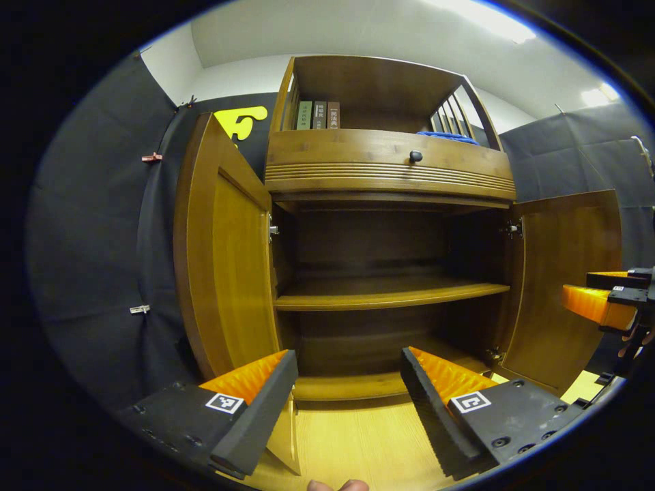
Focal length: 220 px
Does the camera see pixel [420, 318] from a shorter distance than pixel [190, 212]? No
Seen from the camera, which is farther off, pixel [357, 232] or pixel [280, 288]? Pixel [357, 232]
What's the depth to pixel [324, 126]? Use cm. 59.7 centimeters
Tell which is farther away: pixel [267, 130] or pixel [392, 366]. Pixel [267, 130]
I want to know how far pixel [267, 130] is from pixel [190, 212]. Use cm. 91.4 centimeters
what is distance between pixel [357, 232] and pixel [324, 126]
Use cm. 41.5 centimeters
